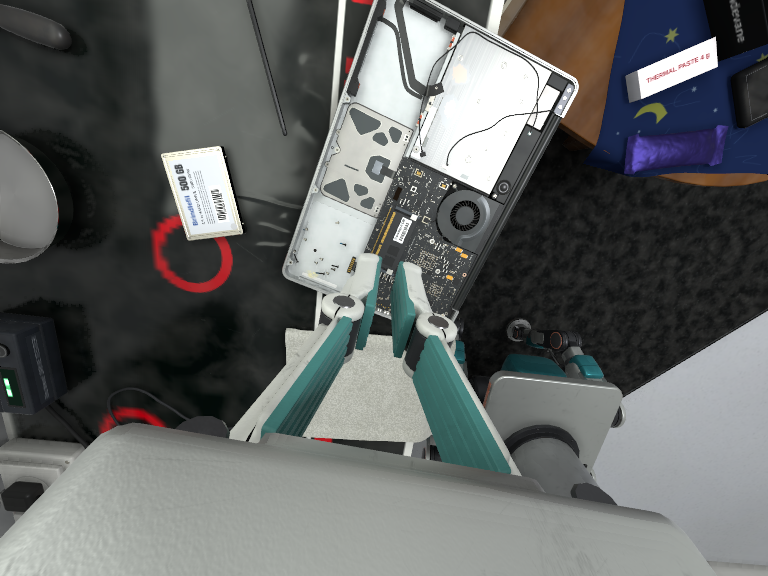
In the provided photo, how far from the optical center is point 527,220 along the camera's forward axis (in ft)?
3.72

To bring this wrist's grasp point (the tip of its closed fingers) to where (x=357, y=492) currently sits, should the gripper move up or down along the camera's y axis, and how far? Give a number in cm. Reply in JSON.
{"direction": "down", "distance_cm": 2.9}

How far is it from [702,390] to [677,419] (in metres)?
0.17

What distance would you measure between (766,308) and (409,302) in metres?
1.87

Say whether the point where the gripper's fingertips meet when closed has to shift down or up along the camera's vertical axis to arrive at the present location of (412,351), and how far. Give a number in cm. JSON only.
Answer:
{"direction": "down", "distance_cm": 2.5}

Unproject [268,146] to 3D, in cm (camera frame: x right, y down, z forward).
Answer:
(-13.3, -16.3, 36.5)

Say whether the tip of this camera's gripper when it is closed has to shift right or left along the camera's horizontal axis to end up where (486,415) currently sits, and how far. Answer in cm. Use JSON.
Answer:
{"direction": "right", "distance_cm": 2.8}

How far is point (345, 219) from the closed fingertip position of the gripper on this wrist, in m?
0.23

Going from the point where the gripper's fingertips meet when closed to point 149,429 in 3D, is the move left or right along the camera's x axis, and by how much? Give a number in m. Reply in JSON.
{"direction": "left", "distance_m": 0.036}

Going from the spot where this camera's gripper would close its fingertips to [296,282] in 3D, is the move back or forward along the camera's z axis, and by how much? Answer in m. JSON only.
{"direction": "forward", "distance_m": 0.219}

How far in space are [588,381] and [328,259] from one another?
66.8 centimetres

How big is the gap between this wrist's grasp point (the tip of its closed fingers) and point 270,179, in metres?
0.28

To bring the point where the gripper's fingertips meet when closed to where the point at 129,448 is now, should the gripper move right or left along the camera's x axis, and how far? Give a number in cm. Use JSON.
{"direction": "left", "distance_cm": 3.6}

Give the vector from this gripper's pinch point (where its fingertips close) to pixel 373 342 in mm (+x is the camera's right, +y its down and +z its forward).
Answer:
(-15, 73, 257)

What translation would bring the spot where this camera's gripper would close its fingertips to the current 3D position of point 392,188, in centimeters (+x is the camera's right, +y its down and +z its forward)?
(0.9, -11.5, 19.1)

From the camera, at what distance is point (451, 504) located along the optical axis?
0.05 meters

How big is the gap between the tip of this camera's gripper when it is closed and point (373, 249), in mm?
218

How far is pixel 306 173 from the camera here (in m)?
0.37

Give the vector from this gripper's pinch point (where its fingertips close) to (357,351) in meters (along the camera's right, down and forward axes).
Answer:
(-0.037, 0.087, 0.263)

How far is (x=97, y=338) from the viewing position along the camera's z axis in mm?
437
